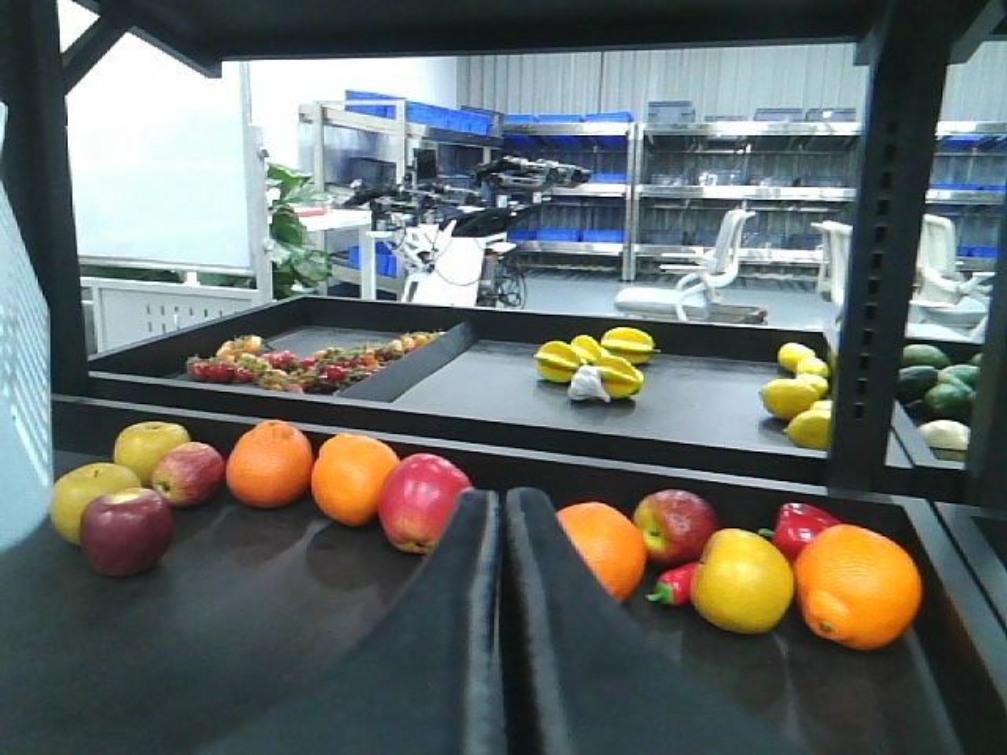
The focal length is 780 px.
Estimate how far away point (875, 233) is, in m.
0.723
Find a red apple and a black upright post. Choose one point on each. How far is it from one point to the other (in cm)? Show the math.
Red apple: at (422, 500), depth ≈ 73.0 cm
Black upright post: at (881, 254), depth ≈ 72.5 cm
Gap in the image plane ≈ 48.1 cm
Depth gap = 73.0 - 72.5 = 0.5 cm
Distance = √(gap in the image plane² + depth gap²) = √(48.1² + 0.5²) = 48.1 cm
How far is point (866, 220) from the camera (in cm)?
72.3
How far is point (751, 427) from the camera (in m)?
1.145
